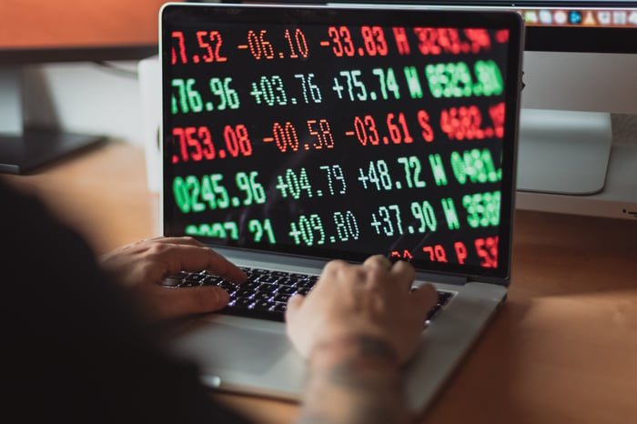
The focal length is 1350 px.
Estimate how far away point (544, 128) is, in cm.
158.8
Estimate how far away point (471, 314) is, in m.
1.247
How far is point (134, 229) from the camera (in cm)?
149.1
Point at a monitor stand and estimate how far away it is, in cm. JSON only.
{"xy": [563, 151], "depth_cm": 154.4}
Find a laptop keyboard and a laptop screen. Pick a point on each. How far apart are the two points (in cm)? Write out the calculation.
Laptop keyboard: at (265, 291), depth ≈ 129.2 cm
Laptop screen: at (341, 133), depth ≈ 133.9 cm
Offset in the image plane ≈ 17.1 cm
Depth offset = 133.9 − 129.2 = 4.7 cm
Total distance = √(offset in the image plane² + depth offset²) = √(17.1² + 4.7²) = 17.7 cm
